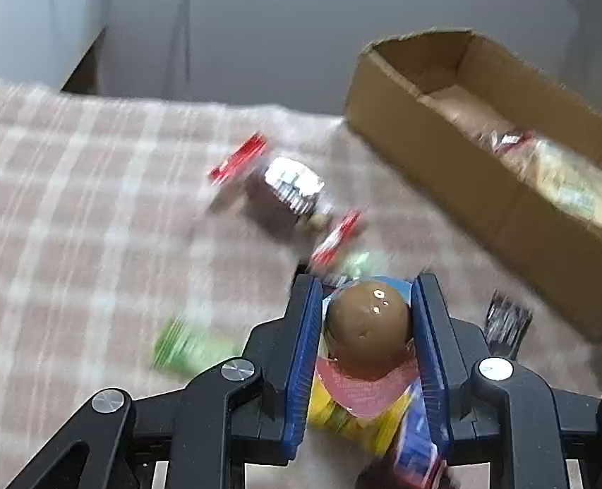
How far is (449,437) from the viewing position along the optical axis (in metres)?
0.069

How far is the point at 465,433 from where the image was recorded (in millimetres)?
69

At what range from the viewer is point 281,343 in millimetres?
95

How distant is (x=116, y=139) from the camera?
263 millimetres

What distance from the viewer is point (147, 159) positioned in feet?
0.850

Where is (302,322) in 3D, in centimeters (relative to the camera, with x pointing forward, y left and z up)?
(10.4, 0.0, -1.9)

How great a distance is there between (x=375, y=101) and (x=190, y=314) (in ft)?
0.616

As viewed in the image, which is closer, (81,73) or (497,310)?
(497,310)

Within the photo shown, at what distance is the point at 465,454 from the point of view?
69 mm

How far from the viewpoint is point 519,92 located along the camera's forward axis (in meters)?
0.349

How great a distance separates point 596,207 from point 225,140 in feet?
0.860

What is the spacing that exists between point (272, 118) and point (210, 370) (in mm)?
250

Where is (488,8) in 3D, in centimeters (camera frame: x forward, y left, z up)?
(61.8, -31.8, 40.5)

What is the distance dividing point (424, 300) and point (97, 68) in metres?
0.756

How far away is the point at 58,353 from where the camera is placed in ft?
0.571

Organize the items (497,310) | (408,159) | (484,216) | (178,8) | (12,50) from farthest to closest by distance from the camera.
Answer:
(178,8)
(12,50)
(408,159)
(484,216)
(497,310)

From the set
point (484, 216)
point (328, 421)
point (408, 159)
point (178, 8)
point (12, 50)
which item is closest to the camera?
point (328, 421)

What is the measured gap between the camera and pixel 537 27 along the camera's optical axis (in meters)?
0.646

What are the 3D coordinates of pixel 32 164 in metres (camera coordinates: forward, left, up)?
(0.235, 0.173, 0.042)

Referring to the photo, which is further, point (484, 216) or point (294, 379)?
point (484, 216)

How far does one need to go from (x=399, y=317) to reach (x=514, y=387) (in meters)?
0.044

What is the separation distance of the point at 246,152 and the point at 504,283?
0.178m
